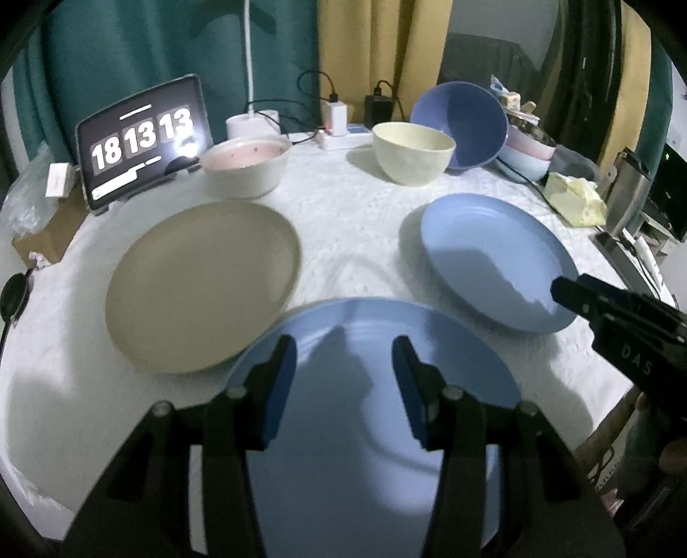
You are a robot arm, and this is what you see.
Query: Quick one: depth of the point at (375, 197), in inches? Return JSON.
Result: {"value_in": 12.6}
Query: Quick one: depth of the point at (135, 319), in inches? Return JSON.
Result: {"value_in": 7.0}
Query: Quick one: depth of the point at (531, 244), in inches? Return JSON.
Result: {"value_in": 10.1}
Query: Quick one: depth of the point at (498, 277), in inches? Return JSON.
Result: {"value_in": 9.1}
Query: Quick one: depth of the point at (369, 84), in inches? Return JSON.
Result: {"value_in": 15.4}
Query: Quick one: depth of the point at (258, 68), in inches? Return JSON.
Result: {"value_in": 13.7}
